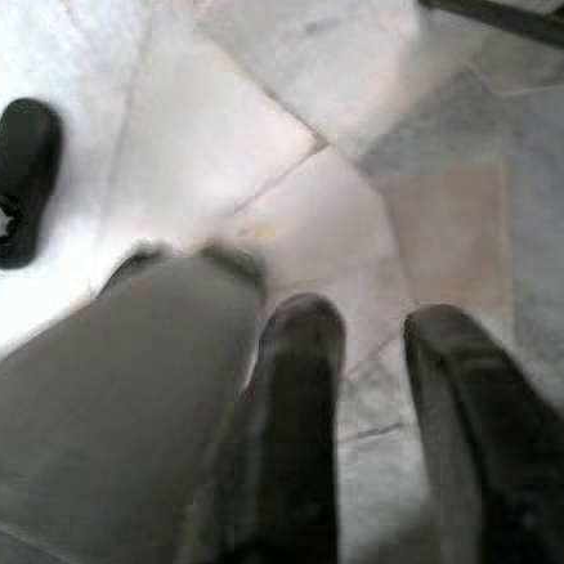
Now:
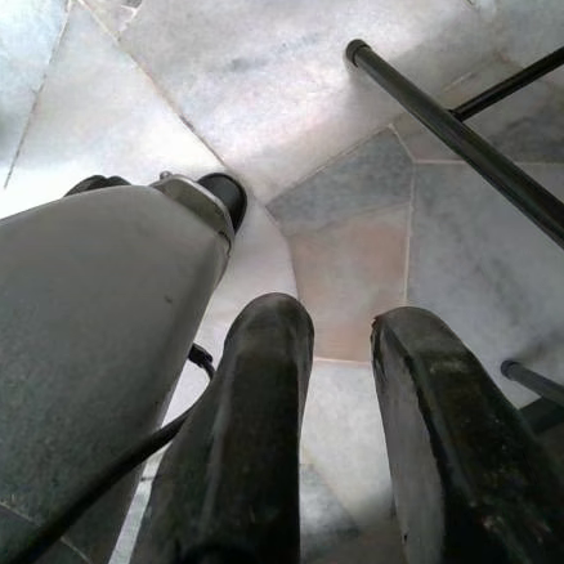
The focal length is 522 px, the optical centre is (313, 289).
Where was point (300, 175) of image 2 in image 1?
[386, 128]
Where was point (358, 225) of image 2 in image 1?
[450, 170]
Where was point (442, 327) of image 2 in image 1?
on the gripper
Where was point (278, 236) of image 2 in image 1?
[372, 193]
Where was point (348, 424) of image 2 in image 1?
hidden
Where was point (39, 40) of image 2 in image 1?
[125, 38]
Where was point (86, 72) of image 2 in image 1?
[172, 61]
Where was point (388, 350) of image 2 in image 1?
on the gripper
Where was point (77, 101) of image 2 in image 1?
[166, 90]
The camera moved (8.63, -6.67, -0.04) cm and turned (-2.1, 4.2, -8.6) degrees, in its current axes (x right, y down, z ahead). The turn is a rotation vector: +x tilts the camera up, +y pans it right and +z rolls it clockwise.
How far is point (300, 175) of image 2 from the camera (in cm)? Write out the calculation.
Same point in image 1: (386, 128)
Lens distortion: small
With the camera's turn undone = (386, 128) rotated by (2.1, -4.2, 8.6) degrees = (373, 118)
Shift in x = 373 - 300 = 73 px
Pixels from centre = 373 - 313 = 60 px
Depth = (focal length · move right - pixels from centre · move ahead) / shift = (522 · 8.63 - 60 · (-0.04)) / 73 = (4504.86 - (-2.4)) / 73 = 4507.26 / 73 = 61.7 cm
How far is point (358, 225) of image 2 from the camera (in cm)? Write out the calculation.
Same point in image 1: (450, 170)
Lens distortion: small
With the camera's turn undone = (450, 170) rotated by (2.1, -4.2, 8.6) degrees = (428, 171)
Shift in x = 428 - 358 = 70 px
Pixels from centre = 428 - 313 = 115 px
Depth = (focal length · move right - pixels from centre · move ahead) / shift = (522 · 8.63 - 115 · (-0.04)) / 70 = (4504.86 - (-4.6)) / 70 = 4509.46 / 70 = 64.4 cm
